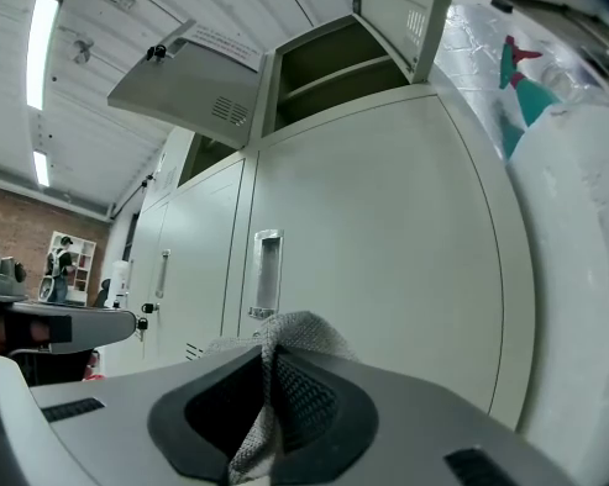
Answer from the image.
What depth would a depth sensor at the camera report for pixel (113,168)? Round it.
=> Roughly 203 cm.
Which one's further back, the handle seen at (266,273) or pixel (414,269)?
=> The handle seen at (266,273).
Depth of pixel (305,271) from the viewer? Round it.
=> Roughly 19 cm.
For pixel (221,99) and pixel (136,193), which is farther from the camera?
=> Pixel (136,193).
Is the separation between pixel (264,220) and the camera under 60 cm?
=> Yes.
